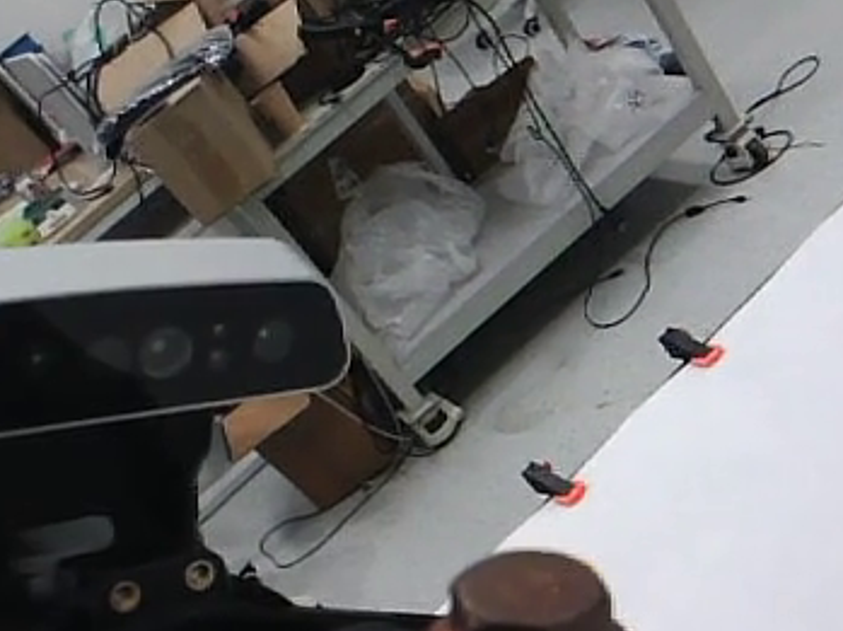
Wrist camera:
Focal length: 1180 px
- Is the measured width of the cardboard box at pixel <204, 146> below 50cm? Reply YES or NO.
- YES
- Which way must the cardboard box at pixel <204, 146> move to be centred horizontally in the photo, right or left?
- right
